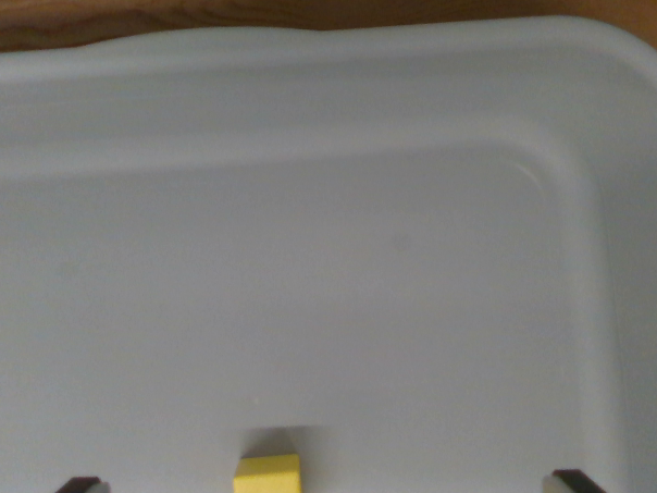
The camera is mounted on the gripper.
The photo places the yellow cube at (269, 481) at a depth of 45.0 cm.
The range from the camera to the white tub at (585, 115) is 45.5 cm.
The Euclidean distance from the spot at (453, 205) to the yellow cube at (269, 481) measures 23.9 cm.
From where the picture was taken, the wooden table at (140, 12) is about 50.0 cm away.
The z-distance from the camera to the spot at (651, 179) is 44.2 cm.
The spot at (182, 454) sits 48.8 cm from the camera.
